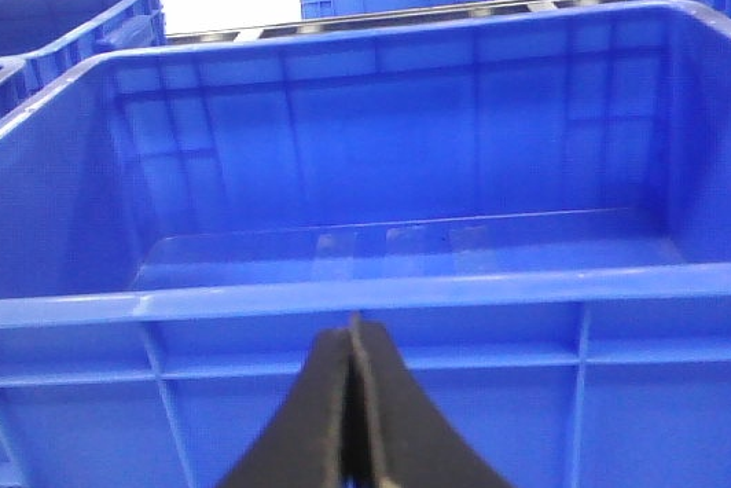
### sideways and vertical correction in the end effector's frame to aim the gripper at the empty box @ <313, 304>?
It's 0.010 m left and 0.032 m down.

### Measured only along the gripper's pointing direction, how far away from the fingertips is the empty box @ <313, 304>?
0.080 m along the approach axis.

